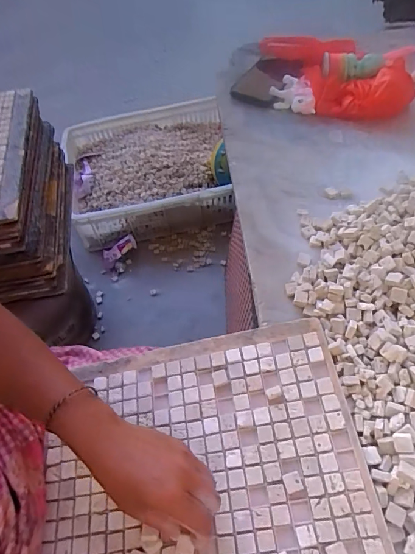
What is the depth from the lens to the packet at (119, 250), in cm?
114.4
